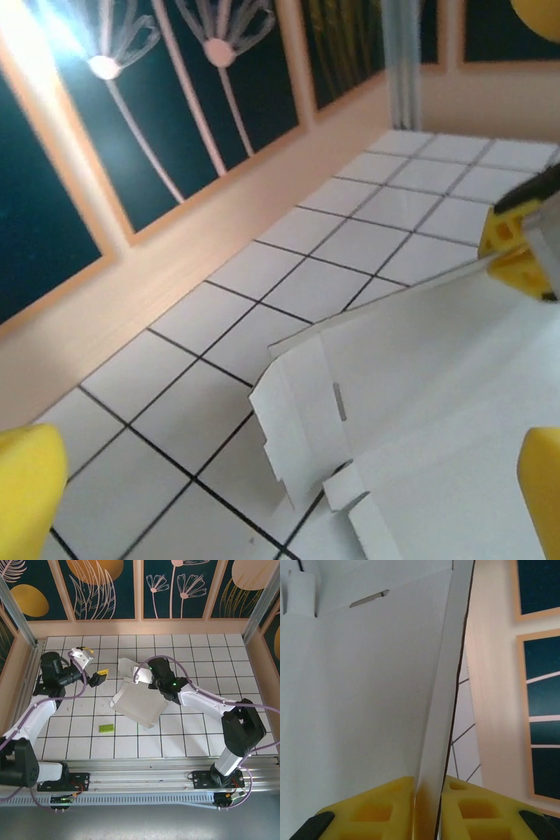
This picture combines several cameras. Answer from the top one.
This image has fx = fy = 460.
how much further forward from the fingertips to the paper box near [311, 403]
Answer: Around 166 millimetres
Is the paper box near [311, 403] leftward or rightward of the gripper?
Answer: Right
